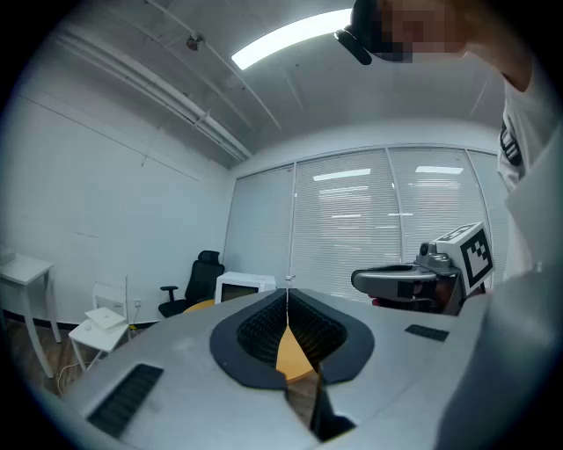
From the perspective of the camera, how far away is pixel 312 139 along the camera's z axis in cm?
160.6

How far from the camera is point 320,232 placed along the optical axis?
4.336 ft

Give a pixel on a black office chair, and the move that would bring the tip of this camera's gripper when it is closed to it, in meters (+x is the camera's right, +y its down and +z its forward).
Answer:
(201,277), offset (-1.103, 0.646, 1.419)

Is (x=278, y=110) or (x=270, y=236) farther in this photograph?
(x=278, y=110)

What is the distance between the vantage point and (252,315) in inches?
2.62

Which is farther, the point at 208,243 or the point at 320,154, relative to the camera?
the point at 208,243

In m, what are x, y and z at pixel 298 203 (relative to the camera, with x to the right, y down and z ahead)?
(0.168, -0.242, 1.509)

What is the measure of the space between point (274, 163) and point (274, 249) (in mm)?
1212

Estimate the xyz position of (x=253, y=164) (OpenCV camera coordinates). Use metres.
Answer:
(-0.488, -0.968, 2.021)

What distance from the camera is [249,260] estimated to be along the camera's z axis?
1.678m

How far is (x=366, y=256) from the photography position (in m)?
1.067

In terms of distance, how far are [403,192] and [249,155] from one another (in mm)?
2192

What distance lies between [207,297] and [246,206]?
4.195ft

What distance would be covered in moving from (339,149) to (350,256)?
3.969 ft

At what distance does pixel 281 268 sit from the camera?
4.719 feet

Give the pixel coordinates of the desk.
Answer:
(295, 355)

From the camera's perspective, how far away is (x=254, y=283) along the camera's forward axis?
35.08 inches

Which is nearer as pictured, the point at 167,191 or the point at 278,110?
the point at 167,191

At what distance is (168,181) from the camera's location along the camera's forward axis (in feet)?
4.553
